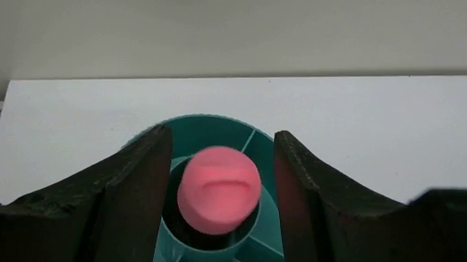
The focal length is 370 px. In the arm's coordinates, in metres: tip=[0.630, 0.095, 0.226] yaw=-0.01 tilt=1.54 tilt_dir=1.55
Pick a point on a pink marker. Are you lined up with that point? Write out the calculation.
Pink marker: at (220, 188)
Spot straight below the gripper: (210, 183)
Gap right in the picture ~ 0.005 m
Gap up in the picture ~ -0.001 m
Picture right, in the arm's axes = (cos(yaw), sin(yaw)) = (cos(-0.01), sin(-0.01)) = (1.000, -0.010)
Picture up, in the arm's axes = (-sin(yaw), cos(yaw)) = (0.010, 1.000)
Move = gap right * picture right + gap up * picture up = 0.005 * (1.000, -0.010) + (-0.001) * (0.010, 1.000) = (0.005, -0.001) m
Target = tip + move = (0.630, 0.095) + (0.005, -0.001) = (0.635, 0.094) m
Distance to move = sqrt(0.005**2 + (-0.001)**2) = 0.005 m
Lined up (within 0.02 m)? 0.005 < 0.02, so yes
